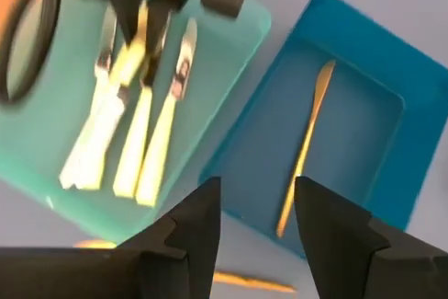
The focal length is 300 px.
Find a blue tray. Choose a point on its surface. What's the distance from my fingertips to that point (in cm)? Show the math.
Where the fingertips would meet: pixel (256, 188), depth ~ 11.0 cm
Blue tray: pixel (374, 87), depth ~ 37.1 cm
Forward = object depth - fingertip depth = 37.1 - 11.0 = 26.1 cm
Right of the fingertips ~ 17.1 cm
Down from the fingertips ~ -8.0 cm
Total distance = sqrt(forward**2 + right**2 + down**2) = sqrt(26.1**2 + 17.1**2 + (-8.0)**2) = 32.2 cm
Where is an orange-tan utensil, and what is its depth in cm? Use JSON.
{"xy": [306, 152], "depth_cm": 33.2}
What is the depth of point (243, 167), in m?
0.32
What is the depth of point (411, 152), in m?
0.31
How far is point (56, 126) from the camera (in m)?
0.30
